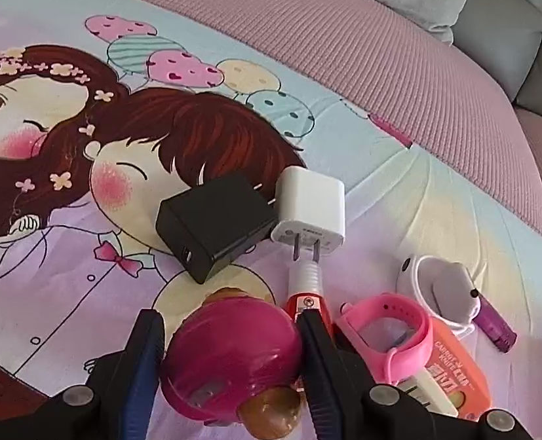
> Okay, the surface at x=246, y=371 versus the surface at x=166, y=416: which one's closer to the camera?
That's the surface at x=246, y=371.
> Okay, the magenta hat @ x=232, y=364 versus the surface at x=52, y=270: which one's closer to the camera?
That's the magenta hat @ x=232, y=364.
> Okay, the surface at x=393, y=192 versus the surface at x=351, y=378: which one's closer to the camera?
That's the surface at x=351, y=378.
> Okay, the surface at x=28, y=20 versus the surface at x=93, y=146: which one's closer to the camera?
That's the surface at x=93, y=146.
